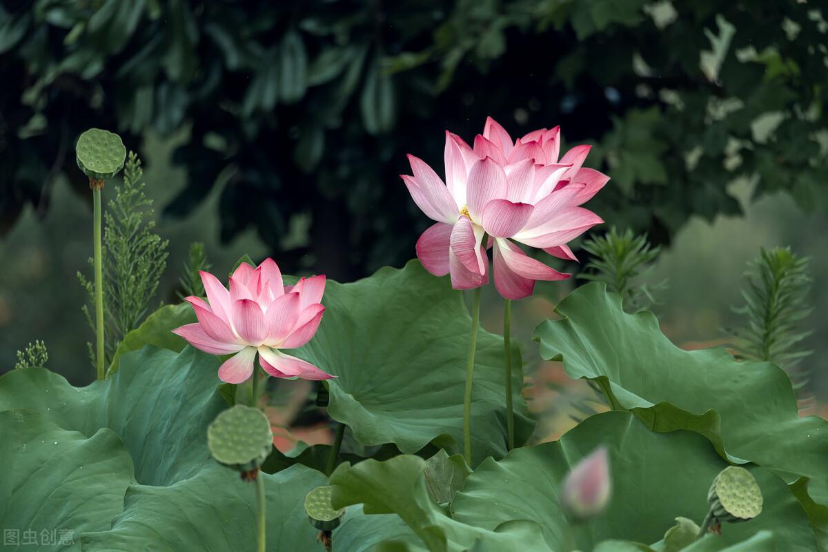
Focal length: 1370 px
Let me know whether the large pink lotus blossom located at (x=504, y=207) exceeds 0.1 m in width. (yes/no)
Yes.

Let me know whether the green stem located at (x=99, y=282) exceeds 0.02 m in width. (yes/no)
No.

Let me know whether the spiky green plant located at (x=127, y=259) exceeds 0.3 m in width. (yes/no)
No.

